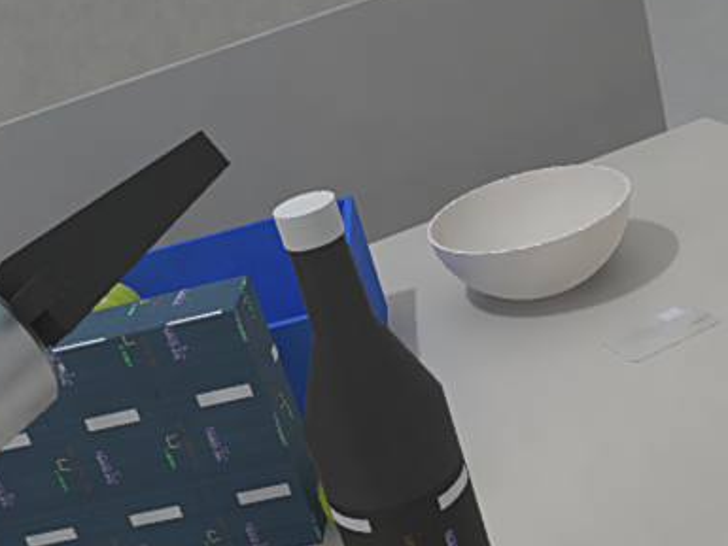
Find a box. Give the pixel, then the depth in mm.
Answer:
(138, 460), 859 mm

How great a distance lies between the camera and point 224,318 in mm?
808

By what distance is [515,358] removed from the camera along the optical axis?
1047mm

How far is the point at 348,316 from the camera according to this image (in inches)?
23.61

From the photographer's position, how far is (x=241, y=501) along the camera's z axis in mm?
865

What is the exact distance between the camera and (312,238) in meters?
0.584

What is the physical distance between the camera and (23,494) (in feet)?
2.884

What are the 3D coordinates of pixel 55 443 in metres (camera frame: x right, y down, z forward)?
(-0.212, 0.117, 0.859)

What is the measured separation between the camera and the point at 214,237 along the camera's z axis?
1.188 metres

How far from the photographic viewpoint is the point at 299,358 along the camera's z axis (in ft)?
3.130
